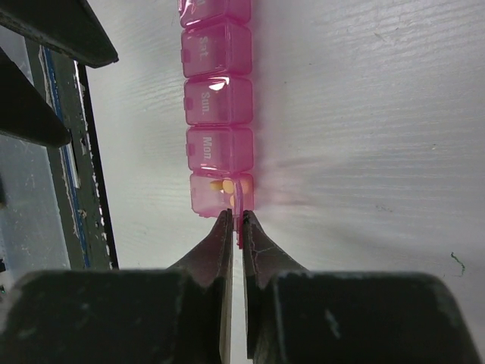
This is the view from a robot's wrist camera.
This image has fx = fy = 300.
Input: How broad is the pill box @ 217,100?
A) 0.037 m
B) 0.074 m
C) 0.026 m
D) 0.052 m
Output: C
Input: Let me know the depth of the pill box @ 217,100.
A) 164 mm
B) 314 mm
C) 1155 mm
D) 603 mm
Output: A
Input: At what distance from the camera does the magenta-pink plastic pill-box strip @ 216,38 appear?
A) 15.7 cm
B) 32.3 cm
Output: A
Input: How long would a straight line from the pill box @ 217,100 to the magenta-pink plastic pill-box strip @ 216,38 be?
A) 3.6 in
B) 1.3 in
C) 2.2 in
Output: B
